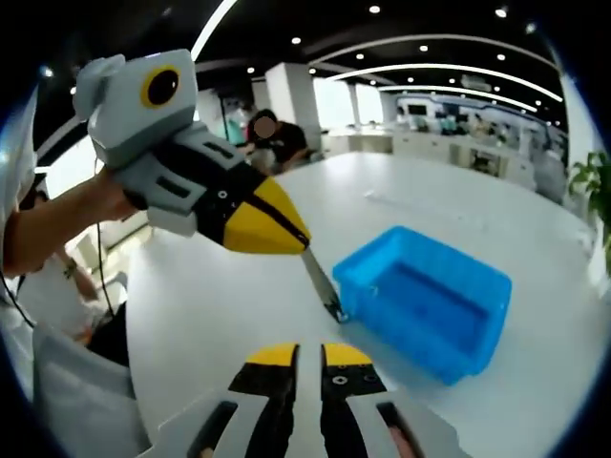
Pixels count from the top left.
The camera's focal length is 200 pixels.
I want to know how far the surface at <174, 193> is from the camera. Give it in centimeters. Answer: About 10.0 cm.
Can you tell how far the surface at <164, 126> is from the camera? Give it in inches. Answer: Around 3.6 in.
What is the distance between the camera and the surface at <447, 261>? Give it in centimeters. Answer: Around 20.0 cm.
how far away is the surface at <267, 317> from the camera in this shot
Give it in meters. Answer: It's 0.229 m away.
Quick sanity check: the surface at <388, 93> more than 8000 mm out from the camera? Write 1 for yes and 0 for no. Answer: 0
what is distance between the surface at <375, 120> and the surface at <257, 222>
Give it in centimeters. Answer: About 555.3 cm, straight-line.
